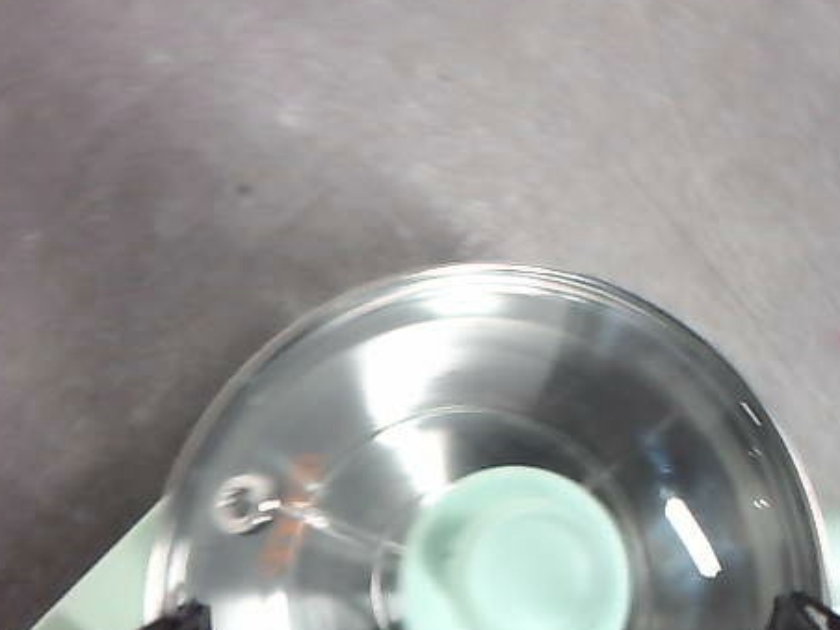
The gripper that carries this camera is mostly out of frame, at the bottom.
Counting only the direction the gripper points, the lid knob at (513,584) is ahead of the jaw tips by 1 in.
